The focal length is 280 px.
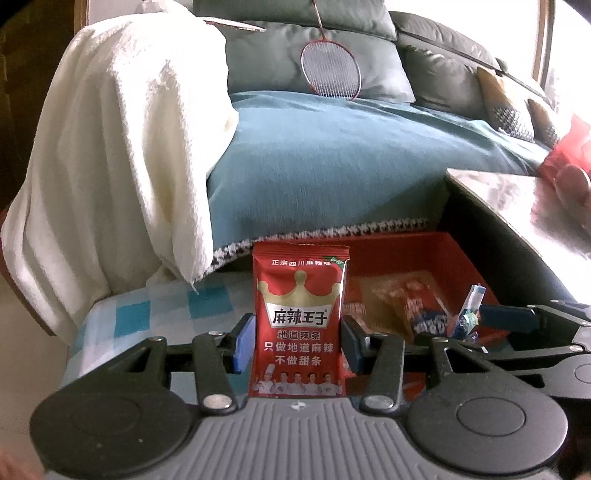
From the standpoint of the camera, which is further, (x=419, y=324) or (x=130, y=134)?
(x=419, y=324)

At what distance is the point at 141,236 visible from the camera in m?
0.294

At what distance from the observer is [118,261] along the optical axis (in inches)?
12.44

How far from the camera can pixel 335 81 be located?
701 mm

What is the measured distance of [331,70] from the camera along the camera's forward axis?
69.0 cm

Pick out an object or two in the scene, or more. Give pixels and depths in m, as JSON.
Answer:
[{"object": "red-framed badminton racket", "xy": [329, 70], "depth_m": 0.689}, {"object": "red snack packet", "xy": [299, 325], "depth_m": 0.147}, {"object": "grey marbled tabletop", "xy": [517, 199], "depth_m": 0.338}, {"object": "blue-and-white checked cloth", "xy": [148, 310], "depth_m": 0.316}, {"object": "sofa", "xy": [332, 148], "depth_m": 0.351}, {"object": "grey cushion", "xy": [266, 67], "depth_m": 0.637}]

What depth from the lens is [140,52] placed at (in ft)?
0.548

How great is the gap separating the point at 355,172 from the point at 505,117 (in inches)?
43.98

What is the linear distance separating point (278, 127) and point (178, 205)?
0.245m

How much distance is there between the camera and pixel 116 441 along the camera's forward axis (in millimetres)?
38

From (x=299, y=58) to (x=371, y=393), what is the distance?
855 millimetres

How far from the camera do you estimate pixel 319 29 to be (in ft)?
2.223

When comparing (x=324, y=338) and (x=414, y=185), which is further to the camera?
(x=414, y=185)

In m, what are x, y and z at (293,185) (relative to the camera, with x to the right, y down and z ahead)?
(-0.004, -0.083, 0.317)

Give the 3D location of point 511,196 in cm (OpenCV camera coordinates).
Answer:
(35.3, -9.8, 34.3)

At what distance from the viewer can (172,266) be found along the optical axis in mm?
328

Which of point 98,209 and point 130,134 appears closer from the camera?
point 130,134

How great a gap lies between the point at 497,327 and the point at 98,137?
38.9 cm
